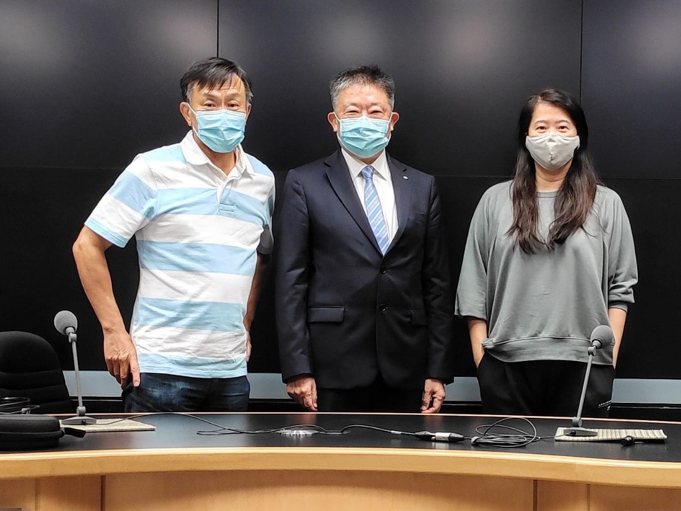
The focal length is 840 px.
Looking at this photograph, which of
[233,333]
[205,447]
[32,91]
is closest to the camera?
[205,447]

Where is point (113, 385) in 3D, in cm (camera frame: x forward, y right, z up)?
(344, -93, -53)

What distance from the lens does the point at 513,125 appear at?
344 cm

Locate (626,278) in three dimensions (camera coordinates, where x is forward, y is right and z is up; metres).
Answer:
(2.84, 0.97, -0.08)

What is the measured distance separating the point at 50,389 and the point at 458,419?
178cm

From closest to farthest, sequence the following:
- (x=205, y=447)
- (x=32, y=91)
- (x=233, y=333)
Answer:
(x=205, y=447) → (x=233, y=333) → (x=32, y=91)

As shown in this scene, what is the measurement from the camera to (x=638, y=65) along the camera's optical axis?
342cm

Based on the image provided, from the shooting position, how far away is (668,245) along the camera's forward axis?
11.2 ft

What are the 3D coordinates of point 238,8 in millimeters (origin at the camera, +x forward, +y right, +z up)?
(3418, -415, 1001)

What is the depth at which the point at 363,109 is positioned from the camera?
2.92 metres

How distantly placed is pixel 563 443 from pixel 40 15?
8.88ft

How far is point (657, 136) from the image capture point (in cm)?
342

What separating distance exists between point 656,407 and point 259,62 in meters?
2.14

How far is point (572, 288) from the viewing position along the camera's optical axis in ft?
9.08

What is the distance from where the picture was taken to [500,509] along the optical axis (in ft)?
5.38

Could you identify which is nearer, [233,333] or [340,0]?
[233,333]

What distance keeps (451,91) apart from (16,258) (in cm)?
189

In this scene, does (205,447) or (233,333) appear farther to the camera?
(233,333)

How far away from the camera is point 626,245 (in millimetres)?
2855

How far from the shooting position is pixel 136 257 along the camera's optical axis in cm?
345

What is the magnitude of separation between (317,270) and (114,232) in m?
0.69

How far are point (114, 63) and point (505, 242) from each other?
1.74m

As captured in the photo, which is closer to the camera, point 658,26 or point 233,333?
point 233,333
